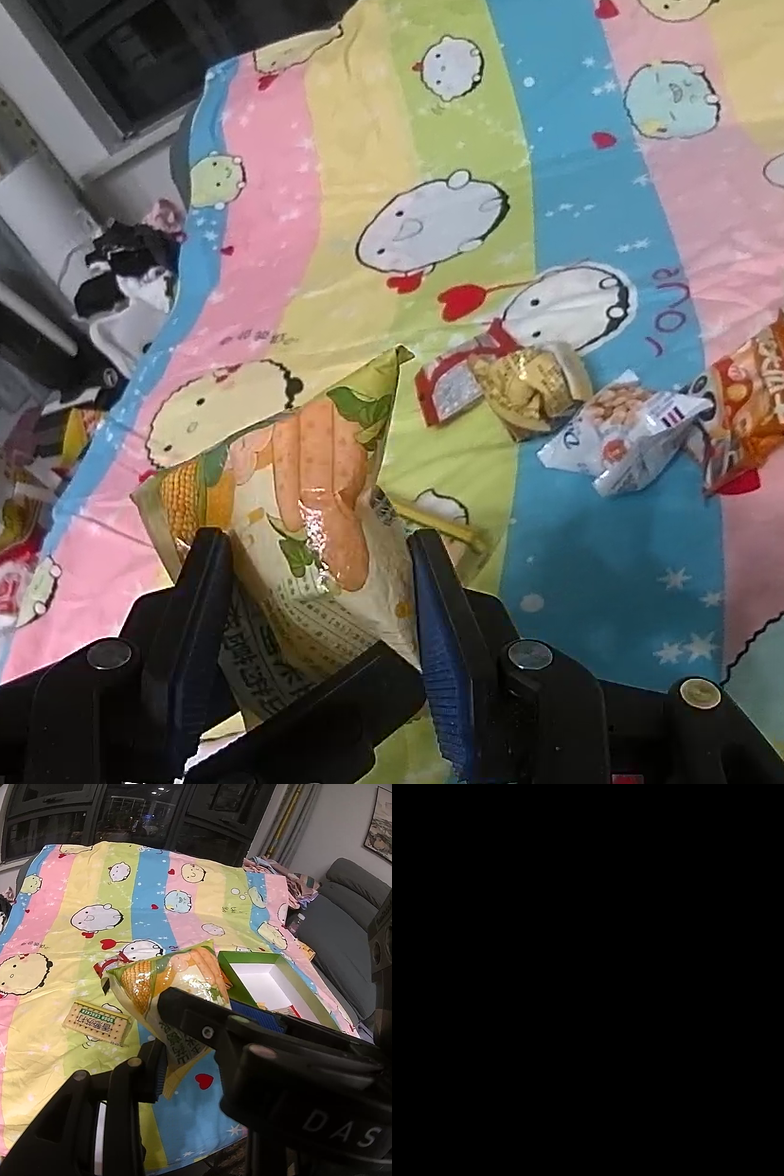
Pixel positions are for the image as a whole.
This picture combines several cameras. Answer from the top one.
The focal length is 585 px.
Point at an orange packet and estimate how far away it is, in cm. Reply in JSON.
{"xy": [767, 401], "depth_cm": 21.6}
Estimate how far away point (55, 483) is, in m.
1.040
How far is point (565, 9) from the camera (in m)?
0.483
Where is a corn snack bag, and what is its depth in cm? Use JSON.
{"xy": [312, 505], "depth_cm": 10.4}
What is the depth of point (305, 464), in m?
0.108
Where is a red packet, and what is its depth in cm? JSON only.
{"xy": [454, 387], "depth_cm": 37.3}
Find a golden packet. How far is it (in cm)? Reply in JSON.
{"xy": [530, 382], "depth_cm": 30.4}
